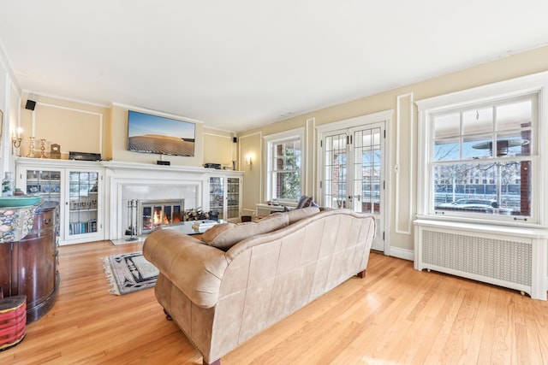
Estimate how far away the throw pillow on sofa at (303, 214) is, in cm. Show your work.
Opposite edges: (288, 218), (319, 208)
Actual size ≈ 26.2 cm
Size in the image = √((319 − 288)² + (218 − 208)²) = 33 px
Focal length ≈ 240 px
Depth = focal length × actual size ÷ size in the image = 240 × 26.2 ÷ 33 = 190.5 cm
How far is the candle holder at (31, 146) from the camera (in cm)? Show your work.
Opposite edges: (31, 136), (31, 157)
Actual size ≈ 33.9 cm
Size in the image = 157 − 136 = 21 px
Depth = focal length × actual size ÷ size in the image = 240 × 33.9 ÷ 21 = 387.4 cm
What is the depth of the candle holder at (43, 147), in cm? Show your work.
Opposite edges: (43, 138), (42, 157)
Actual size ≈ 31.7 cm
Size in the image = √((43 − 42)² + (157 − 138)²) = 19 px
Depth = focal length × actual size ÷ size in the image = 240 × 31.7 ÷ 19 = 400.4 cm
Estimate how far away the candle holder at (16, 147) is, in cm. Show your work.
Opposite edges: (19, 136), (15, 155)
Actual size ≈ 28.9 cm
Size in the image = √((19 − 15)² + (155 − 136)²) = 19 px
Depth = focal length × actual size ÷ size in the image = 240 × 28.9 ÷ 19 = 365.1 cm
